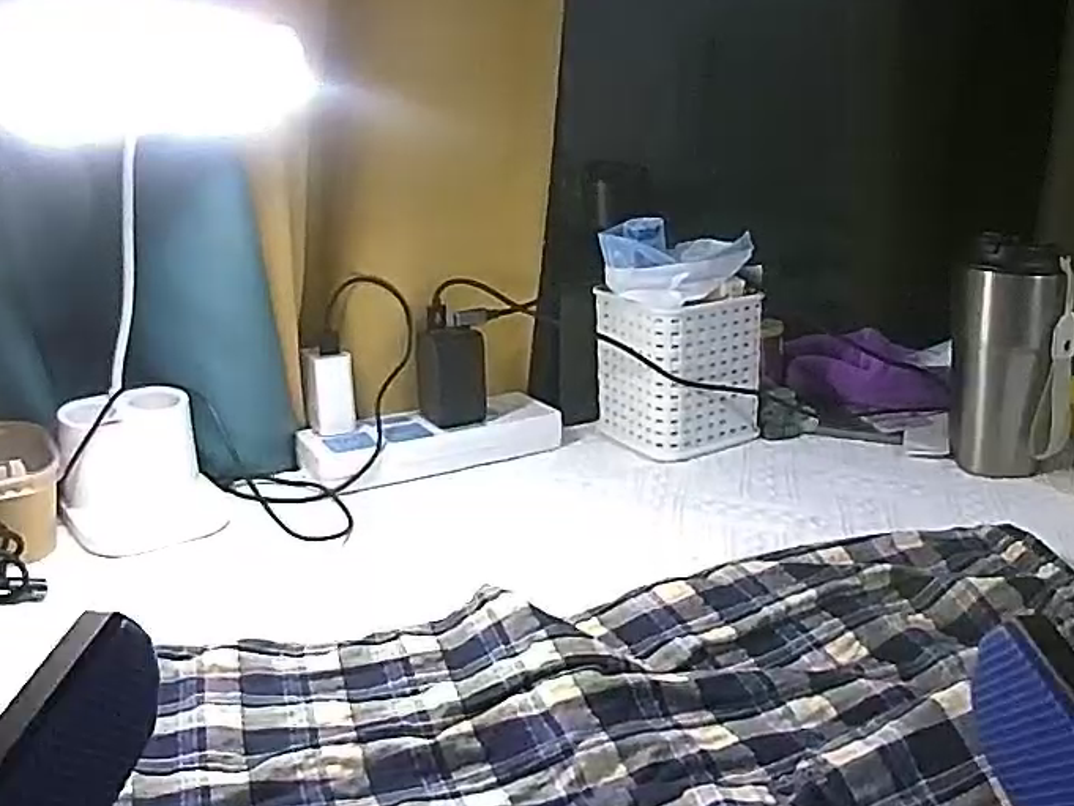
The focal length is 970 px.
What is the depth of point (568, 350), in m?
0.76
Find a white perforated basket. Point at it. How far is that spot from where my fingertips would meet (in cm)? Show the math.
Where the fingertips would meet: at (563, 594), depth ≈ 13.1 cm
White perforated basket: at (710, 338), depth ≈ 68.8 cm
Forward = object depth - fingertip depth = 68.8 - 13.1 = 55.7 cm
Right of the fingertips ≈ 10.4 cm
Down from the fingertips ≈ -3.7 cm
Straight-line distance = √(forward² + right² + down²) = √(55.7² + 10.4² + (-3.7)²) = 56.8 cm
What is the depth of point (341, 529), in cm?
58.9
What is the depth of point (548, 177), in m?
0.70
